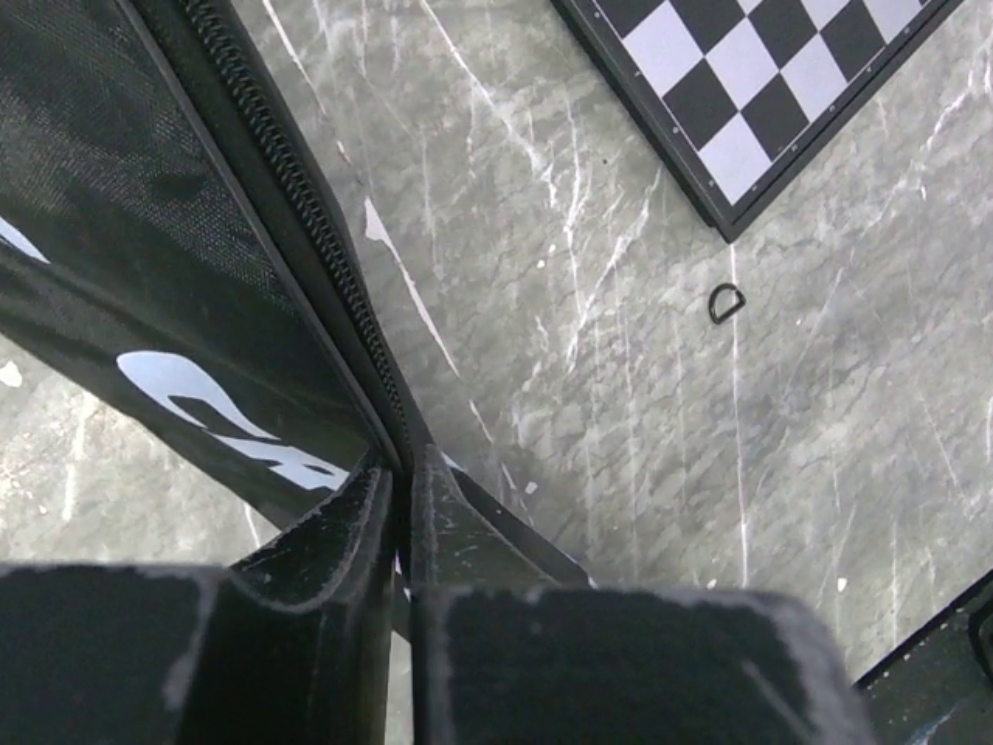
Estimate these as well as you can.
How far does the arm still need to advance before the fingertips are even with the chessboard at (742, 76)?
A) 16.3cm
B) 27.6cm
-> B
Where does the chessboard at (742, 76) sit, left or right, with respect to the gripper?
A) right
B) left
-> A
